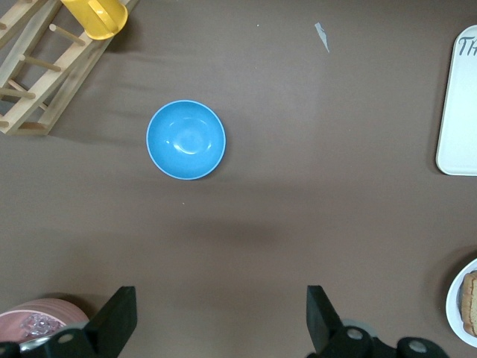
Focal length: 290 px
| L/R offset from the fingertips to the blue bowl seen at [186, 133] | Left: 8.9 cm. |
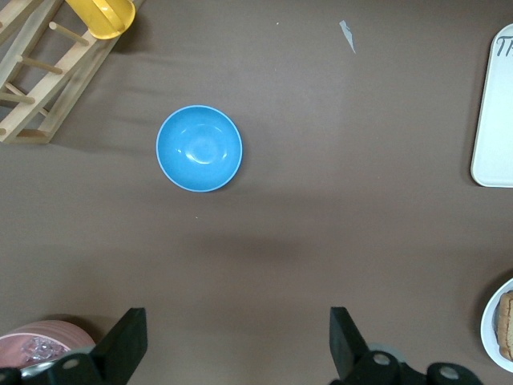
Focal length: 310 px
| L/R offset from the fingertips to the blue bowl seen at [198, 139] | Left: 9.1 cm. |
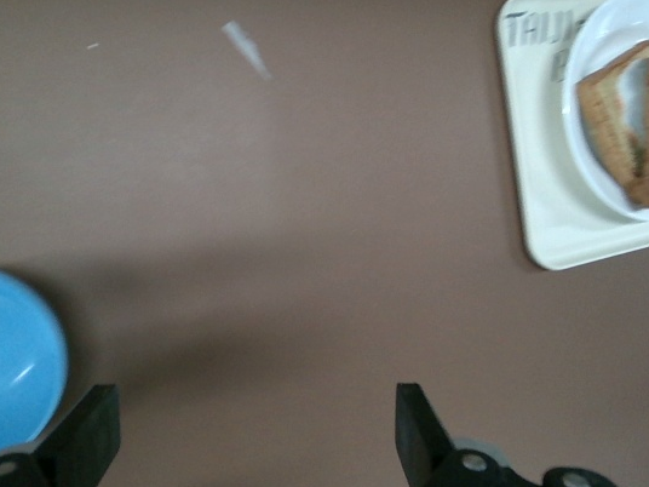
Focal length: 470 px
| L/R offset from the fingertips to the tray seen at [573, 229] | Right: 29.0 cm. |
